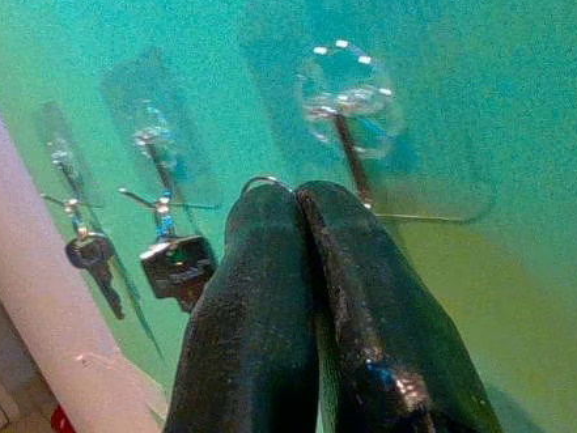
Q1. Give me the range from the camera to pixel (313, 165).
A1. About 13.3 cm.

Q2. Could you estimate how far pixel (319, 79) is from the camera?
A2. Looks like 11.8 cm.

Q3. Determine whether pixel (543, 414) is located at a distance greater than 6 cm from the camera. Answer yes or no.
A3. yes

